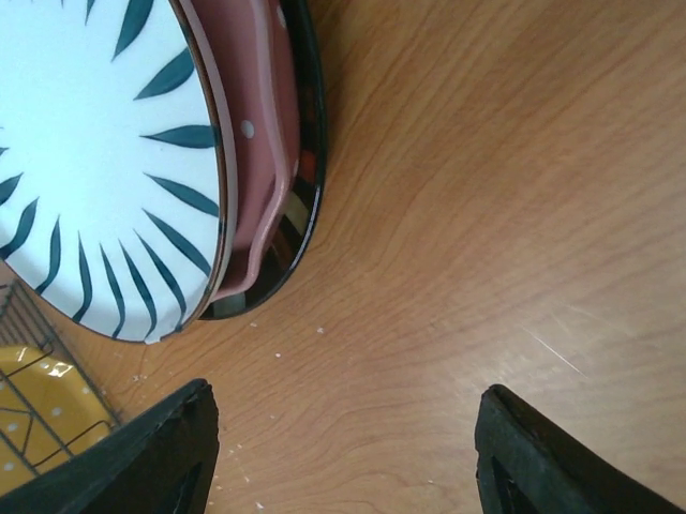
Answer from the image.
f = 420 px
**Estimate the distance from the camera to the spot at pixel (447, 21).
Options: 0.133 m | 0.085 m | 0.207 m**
0.133 m

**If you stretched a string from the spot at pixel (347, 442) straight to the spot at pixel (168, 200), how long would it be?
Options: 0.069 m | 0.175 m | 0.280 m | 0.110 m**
0.175 m

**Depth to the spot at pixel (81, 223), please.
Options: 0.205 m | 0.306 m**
0.205 m

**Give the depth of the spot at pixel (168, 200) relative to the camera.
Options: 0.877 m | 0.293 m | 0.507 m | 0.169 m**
0.169 m

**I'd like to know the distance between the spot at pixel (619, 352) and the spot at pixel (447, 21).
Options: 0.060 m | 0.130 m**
0.130 m

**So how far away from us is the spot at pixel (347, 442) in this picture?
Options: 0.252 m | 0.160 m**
0.252 m

